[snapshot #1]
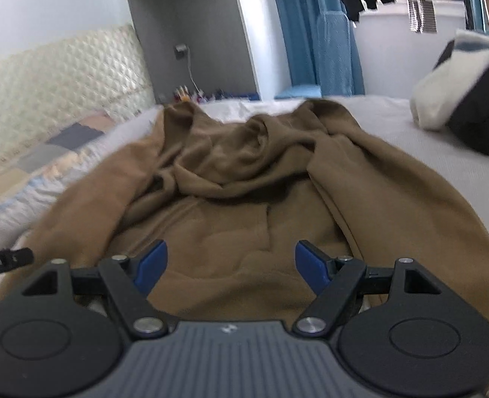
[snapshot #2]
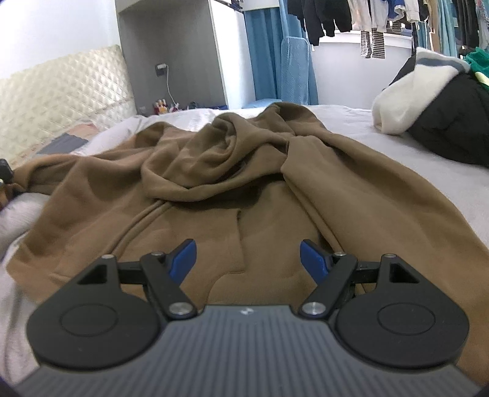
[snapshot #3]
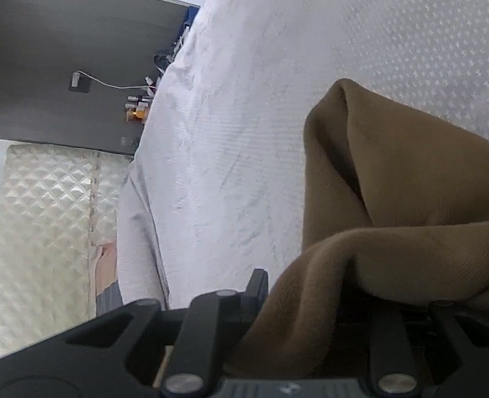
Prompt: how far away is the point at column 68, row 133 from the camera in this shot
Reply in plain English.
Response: The distance from the camera to the point at column 68, row 133 is 4.5 feet.

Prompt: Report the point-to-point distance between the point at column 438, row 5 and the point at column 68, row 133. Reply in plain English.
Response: Between the point at column 438, row 5 and the point at column 68, row 133, the distance is 4.9 feet.

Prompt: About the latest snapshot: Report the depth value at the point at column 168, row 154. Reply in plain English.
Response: The point at column 168, row 154 lies at roughly 2.3 feet from the camera.

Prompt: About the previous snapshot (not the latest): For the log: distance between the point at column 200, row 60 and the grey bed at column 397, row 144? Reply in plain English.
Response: The point at column 200, row 60 and the grey bed at column 397, row 144 sit about 4.7 feet from each other.

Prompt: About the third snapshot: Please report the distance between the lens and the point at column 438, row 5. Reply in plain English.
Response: From the lens, the point at column 438, row 5 is about 0.5 feet away.

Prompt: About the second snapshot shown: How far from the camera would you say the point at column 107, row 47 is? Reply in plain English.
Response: Seen from the camera, the point at column 107, row 47 lies at a depth of 3.1 feet.

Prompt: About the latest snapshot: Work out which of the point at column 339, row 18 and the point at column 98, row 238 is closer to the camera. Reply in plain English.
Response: Of the point at column 98, row 238 and the point at column 339, row 18, the one nearer the lens is the point at column 339, row 18.

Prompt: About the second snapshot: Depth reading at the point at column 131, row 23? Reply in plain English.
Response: The distance between the lens and the point at column 131, row 23 is 3.5 feet.

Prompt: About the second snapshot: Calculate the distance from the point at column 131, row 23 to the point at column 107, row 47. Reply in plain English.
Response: The distance separating the point at column 131, row 23 and the point at column 107, row 47 is roughly 1.1 feet.

